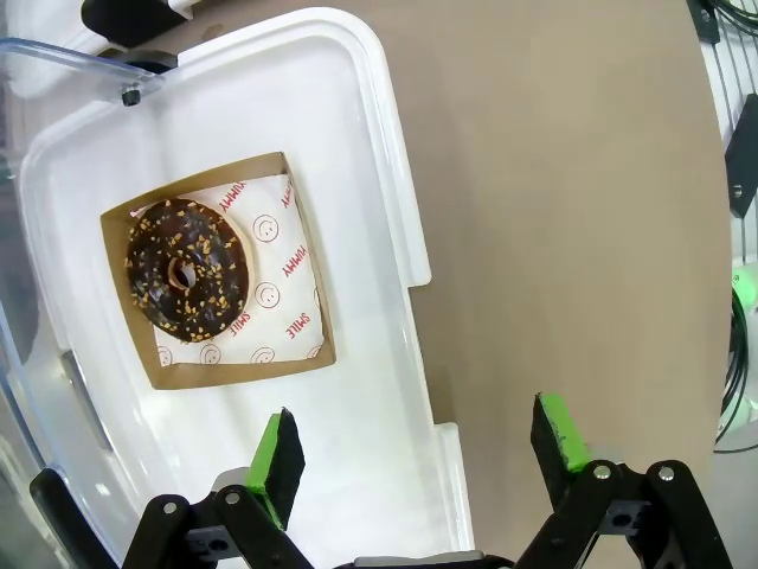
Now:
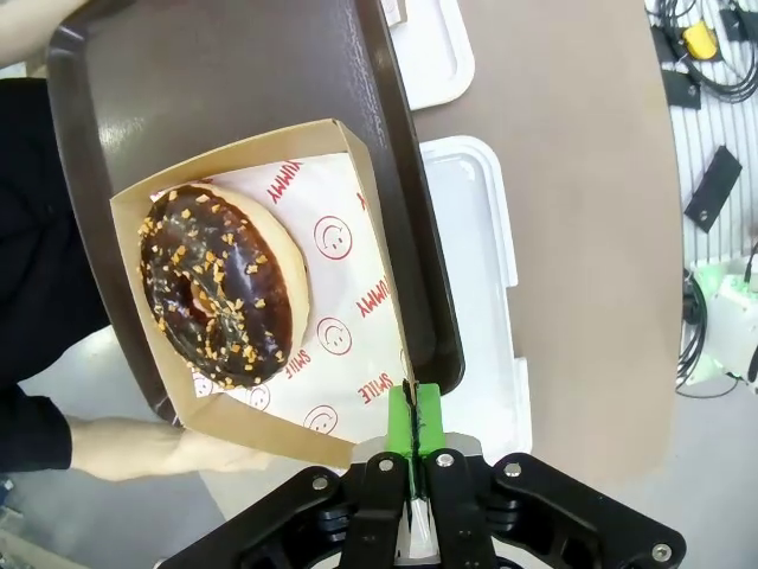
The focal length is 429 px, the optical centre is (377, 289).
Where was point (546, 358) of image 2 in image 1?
[501, 425]
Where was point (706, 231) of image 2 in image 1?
[741, 216]
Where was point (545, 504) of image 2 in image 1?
on the gripper
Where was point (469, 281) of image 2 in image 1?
[342, 284]
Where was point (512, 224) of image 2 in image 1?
[421, 174]
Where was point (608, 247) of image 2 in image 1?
[609, 217]
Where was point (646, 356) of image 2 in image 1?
[674, 411]
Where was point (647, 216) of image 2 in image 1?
[672, 162]
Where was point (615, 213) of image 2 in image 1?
[617, 155]
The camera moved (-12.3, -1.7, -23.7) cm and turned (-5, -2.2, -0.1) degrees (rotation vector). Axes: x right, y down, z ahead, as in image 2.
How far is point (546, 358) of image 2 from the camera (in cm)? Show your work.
Match in image 1: (501, 425)
Lens distortion: too large to triangulate
Depth ≈ 54.1 cm
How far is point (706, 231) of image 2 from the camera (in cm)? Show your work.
Match in image 1: (741, 216)
Lens distortion: too large to triangulate
Depth ≈ 57.5 cm
